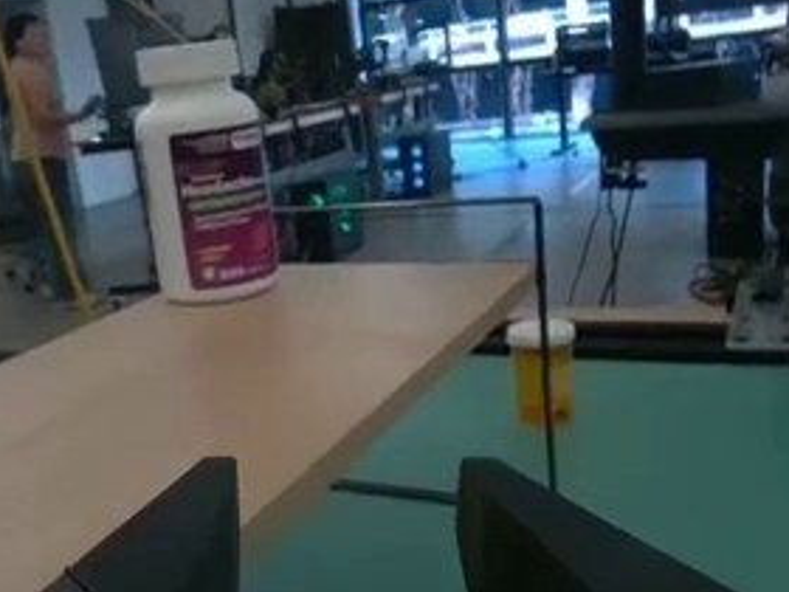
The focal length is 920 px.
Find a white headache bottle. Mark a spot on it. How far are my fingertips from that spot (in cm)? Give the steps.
Where the fingertips would meet: at (352, 503), depth ~ 11.0 cm
White headache bottle: at (198, 136), depth ~ 45.5 cm
Forward = object depth - fingertip depth = 45.5 - 11.0 = 34.5 cm
Right of the fingertips ~ -4.4 cm
Down from the fingertips ~ -12.2 cm
Distance = sqrt(forward**2 + right**2 + down**2) = sqrt(34.5**2 + (-4.4)**2 + (-12.2)**2) = 36.9 cm
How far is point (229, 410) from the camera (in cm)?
32.5
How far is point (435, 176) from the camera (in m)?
4.29
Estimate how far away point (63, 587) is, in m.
0.07
